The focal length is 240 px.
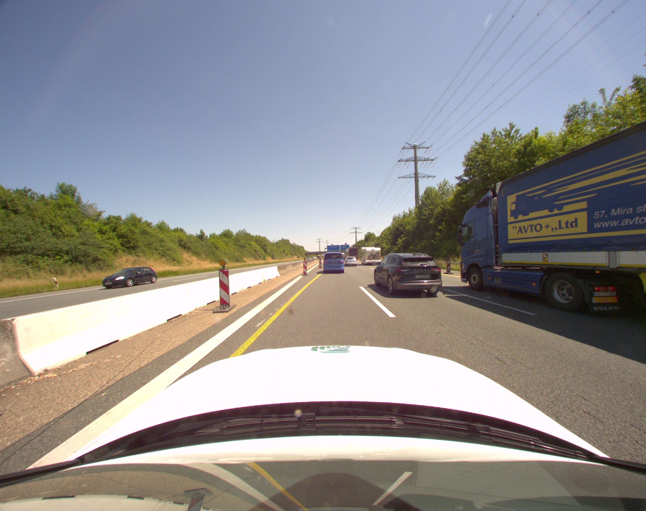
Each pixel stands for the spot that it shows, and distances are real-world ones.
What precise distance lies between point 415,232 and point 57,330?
52679 mm

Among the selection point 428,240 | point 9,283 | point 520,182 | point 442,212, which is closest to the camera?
point 520,182

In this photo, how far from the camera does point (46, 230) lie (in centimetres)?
2376

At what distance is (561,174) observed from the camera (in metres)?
6.30

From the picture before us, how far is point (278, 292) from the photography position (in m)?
10.2

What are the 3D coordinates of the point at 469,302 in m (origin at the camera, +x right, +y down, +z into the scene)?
(4.50, 1.49, 7.65)

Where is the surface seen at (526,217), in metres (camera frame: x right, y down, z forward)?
(6.13, -1.10, 7.43)

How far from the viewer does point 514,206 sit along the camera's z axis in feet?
25.9

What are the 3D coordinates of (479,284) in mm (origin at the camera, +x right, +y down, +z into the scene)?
(6211, 1212, 9900)

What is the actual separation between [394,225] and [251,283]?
60.6 m

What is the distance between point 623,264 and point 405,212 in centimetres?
7762

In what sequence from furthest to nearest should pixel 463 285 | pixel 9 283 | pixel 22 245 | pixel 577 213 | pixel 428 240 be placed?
pixel 428 240 → pixel 22 245 → pixel 9 283 → pixel 463 285 → pixel 577 213

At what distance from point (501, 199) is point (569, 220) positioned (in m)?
3.01

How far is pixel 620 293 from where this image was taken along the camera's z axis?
532 centimetres

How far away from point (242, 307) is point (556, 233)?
900 cm

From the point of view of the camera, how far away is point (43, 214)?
23.5 meters

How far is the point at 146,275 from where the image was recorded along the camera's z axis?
64.6 feet

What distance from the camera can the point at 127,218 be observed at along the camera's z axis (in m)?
47.2

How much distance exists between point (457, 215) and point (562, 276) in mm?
34994

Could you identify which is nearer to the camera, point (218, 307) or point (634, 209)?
point (634, 209)

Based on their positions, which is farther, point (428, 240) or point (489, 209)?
point (428, 240)

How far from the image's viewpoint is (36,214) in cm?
2334

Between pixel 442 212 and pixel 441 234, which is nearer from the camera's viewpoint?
pixel 441 234
